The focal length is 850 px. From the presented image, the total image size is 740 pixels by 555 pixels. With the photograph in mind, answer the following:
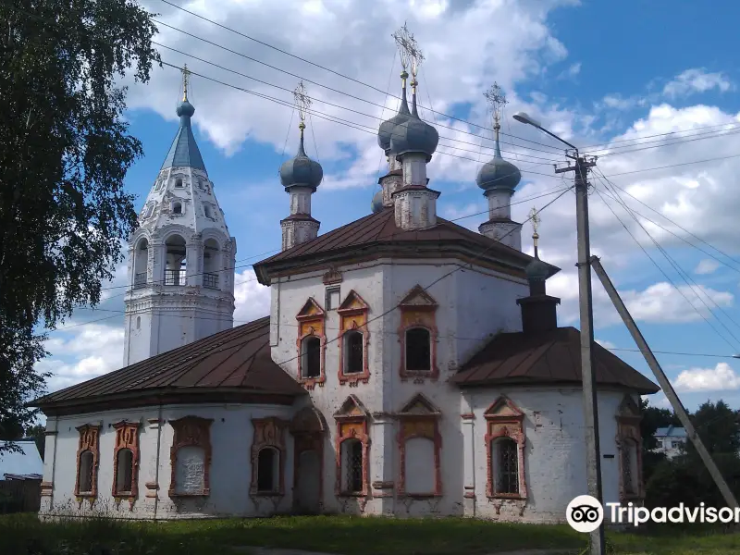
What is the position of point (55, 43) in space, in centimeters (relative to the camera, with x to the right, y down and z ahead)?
(-583, -432, 1568)

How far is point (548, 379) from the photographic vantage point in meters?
20.6

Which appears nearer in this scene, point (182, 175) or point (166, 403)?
point (166, 403)

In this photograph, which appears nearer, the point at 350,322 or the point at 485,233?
the point at 350,322

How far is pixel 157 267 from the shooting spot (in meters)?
35.5

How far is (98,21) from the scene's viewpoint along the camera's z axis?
1633 cm

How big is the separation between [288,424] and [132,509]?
474 centimetres

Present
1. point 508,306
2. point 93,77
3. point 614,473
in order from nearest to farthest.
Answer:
point 93,77, point 614,473, point 508,306

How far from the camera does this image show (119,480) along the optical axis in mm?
23825

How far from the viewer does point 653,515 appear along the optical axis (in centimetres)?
2043

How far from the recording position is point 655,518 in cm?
2047

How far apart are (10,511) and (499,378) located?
20.8 metres

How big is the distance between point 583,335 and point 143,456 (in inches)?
546

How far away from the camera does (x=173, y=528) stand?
1998cm

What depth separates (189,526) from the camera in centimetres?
2041

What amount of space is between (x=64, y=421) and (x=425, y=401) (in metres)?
11.8

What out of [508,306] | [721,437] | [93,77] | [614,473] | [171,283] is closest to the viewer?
[93,77]

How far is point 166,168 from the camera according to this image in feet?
123

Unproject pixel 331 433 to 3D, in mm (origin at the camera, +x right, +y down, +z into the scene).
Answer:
(-1049, 4259, 23253)

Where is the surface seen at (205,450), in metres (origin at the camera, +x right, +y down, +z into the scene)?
(-4.28, 4.52, 22.13)

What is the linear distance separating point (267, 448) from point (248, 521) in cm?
220

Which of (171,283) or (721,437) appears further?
(721,437)

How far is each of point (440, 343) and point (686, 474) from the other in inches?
507
